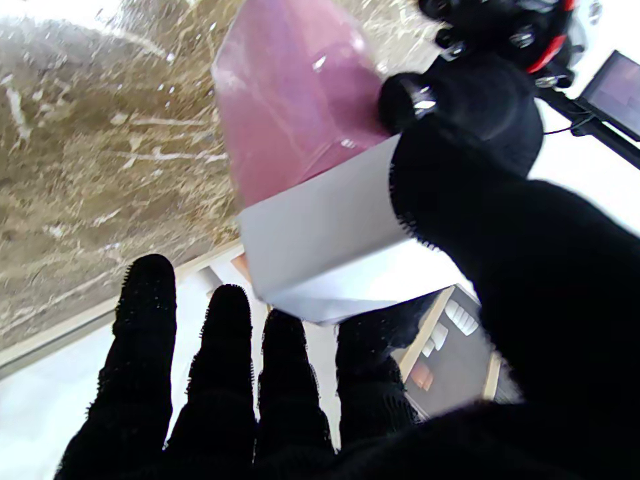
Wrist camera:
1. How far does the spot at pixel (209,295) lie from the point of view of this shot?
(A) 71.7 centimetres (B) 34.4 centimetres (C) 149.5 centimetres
A
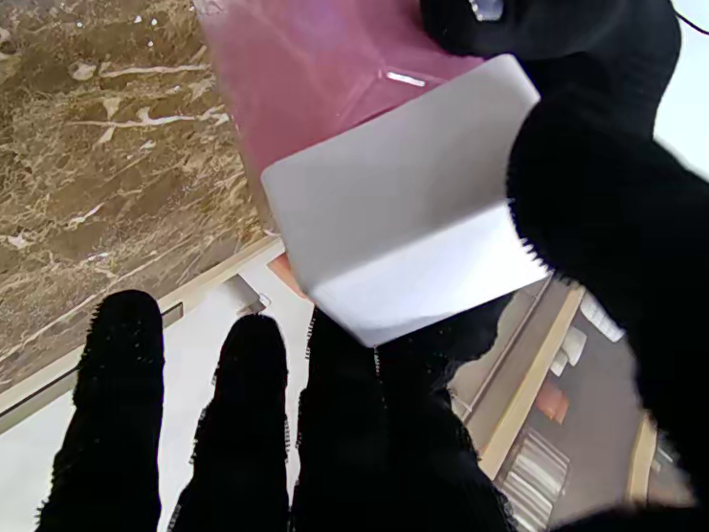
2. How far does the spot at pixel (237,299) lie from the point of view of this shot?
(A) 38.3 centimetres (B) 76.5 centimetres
B
